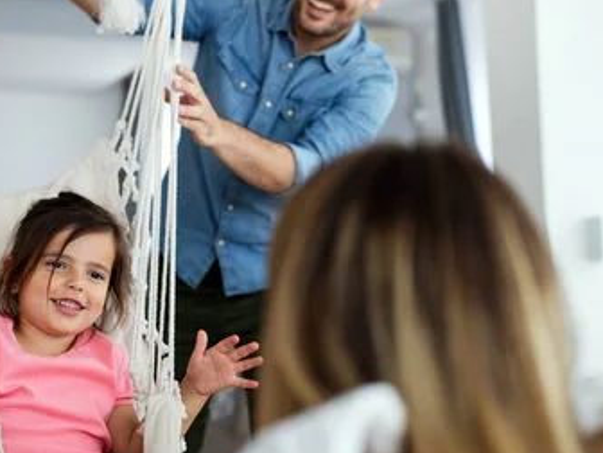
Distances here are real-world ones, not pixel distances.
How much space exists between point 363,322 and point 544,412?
0.12 m

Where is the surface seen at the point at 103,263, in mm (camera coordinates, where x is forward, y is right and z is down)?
(1528, -316, 59)

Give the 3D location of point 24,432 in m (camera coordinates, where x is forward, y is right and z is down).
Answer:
(1.38, -0.40, 0.30)

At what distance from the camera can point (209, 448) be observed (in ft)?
11.0

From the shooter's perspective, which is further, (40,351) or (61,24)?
(61,24)

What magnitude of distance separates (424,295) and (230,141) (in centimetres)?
95

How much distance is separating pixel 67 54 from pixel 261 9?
9.61ft

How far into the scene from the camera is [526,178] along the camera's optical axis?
8.35 ft

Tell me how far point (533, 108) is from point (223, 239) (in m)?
1.10

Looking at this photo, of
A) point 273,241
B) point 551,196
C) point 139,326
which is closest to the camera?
point 273,241

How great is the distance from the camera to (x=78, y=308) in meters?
1.49

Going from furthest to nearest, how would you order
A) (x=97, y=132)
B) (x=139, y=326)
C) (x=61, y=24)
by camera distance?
(x=97, y=132) → (x=61, y=24) → (x=139, y=326)

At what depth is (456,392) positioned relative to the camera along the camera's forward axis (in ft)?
1.93

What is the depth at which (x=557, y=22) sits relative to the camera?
256cm

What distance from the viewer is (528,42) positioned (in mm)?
2547

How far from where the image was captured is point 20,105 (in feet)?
18.2

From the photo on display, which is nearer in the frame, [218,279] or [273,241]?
[273,241]

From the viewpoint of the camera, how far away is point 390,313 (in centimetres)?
59

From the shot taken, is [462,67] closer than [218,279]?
No

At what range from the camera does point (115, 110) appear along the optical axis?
5743mm

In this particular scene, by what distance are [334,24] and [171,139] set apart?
0.49 m

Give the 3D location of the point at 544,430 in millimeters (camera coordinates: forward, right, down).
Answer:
(589, 145, 122)

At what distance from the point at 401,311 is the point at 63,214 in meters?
1.03
